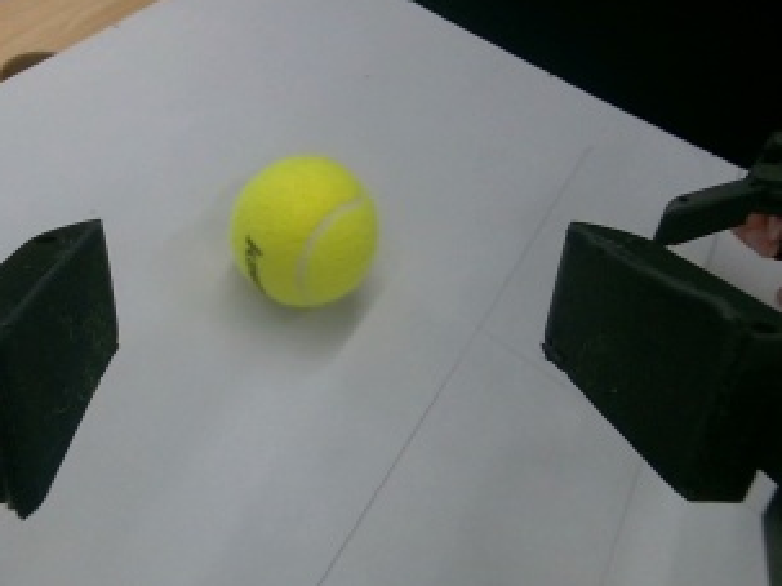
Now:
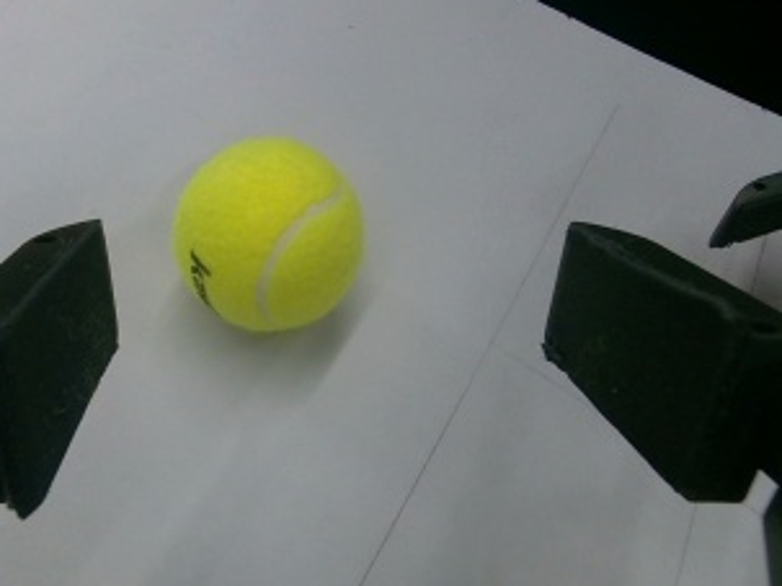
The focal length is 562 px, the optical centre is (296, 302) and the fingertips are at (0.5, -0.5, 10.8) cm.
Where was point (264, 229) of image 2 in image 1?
[305, 220]
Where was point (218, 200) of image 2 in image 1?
[270, 197]
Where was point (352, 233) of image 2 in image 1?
[370, 228]
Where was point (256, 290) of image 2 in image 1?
[297, 268]
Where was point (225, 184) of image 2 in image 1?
[276, 186]
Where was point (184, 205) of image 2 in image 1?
[242, 202]
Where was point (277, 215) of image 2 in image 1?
[315, 210]
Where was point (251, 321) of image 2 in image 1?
[290, 296]
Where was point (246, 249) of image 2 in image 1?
[291, 234]
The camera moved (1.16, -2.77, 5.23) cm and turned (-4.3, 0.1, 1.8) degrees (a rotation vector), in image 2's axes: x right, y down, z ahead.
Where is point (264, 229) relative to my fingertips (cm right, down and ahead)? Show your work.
Same point in image 1: (305, 220)
Lens distortion: small
With the camera's turn undone = (305, 220) rotated by (4.3, -0.1, -1.8) degrees = (301, 176)
Parallax in y = 176 - 229 = -53 px
Pixels from centre = 176 - 302 = -126 px
Depth = (focal length * move down - pixels from centre * move ahead) / parallax = (562 * (-2.77) - (-126) * 5.23) / (-53) = (-1556.74 - (-658.98)) / (-53) = -897.76 / (-53) = 16.9 cm
Right of the camera = (x - centre x) * depth / focal length = (264 - 296) * 16.9 / 562 = -1.0 cm
Down from the camera = (y - centre y) * depth / focal length = (229 - 302) * 16.9 / 562 = -2.2 cm
Offset = (right, down, depth) - fingertips = (-1.0, -2.2, 16.9) - (0.5, -0.5, 10.8) = (-1.5, -1.7, 6.1) cm
If I closed now, would that point be between the fingertips? no
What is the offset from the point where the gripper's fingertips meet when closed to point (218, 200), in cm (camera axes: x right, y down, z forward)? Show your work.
Same point in image 1: (270, 197)
Lens distortion: small
With the camera's turn undone = (270, 197) rotated by (4.3, -0.1, -1.8) degrees = (265, 154)
Parallax in x = 265 - 218 = 47 px
Pixels from centre = 265 - 296 = -31 px
Depth = (focal length * move right - pixels from centre * move ahead) / parallax = (562 * 1.16 - (-31) * 5.23) / 47 = (651.92 - (-162.13)) / 47 = 814.05 / 47 = 17.3 cm
Right of the camera = (x - centre x) * depth / focal length = (218 - 296) * 17.3 / 562 = -2.4 cm
Down from the camera = (y - centre y) * depth / focal length = (200 - 302) * 17.3 / 562 = -3.1 cm
Offset = (right, down, depth) - fingertips = (-2.4, -3.1, 17.3) - (0.5, -0.5, 10.8) = (-2.9, -2.6, 6.5) cm
If I closed now, would that point be between the fingertips? no
